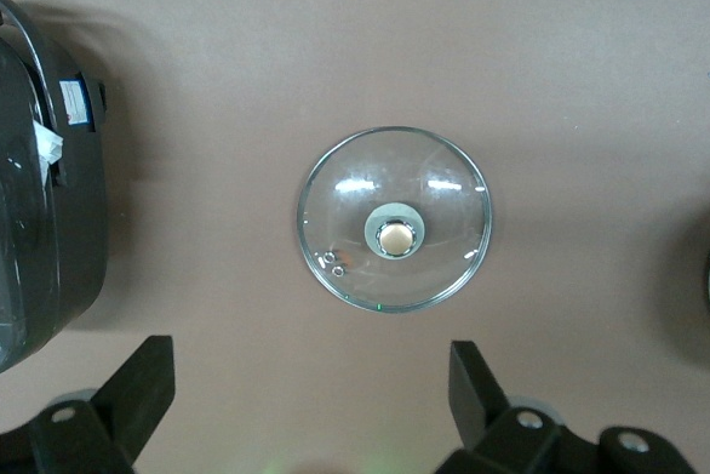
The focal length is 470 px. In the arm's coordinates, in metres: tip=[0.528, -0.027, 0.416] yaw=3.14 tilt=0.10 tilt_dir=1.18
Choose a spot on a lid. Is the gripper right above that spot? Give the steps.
Lid: at (350, 209)
Where the gripper would land: (346, 178)
Offset right in the image ≈ 0.006 m
Offset up in the image ≈ -0.038 m
Image right, in the arm's axes = (cos(yaw), sin(yaw)) = (cos(3.14), sin(3.14)) = (-1.000, 0.002)
Image up, in the arm's axes = (-sin(yaw), cos(yaw)) = (-0.002, -1.000)
Move = offset right × image right + offset up × image up = 0.006 × (-1.000, 0.002) + (-0.038) × (-0.002, -1.000) = (-0.006, 0.038) m
Goal = tip + move = (0.528, -0.027) + (-0.006, 0.038) = (0.522, 0.011) m
Distance to move = √((-0.006)² + 0.038²) = 0.038 m
Lined up (within 0.02 m)? 0.038 ≥ 0.02, so no
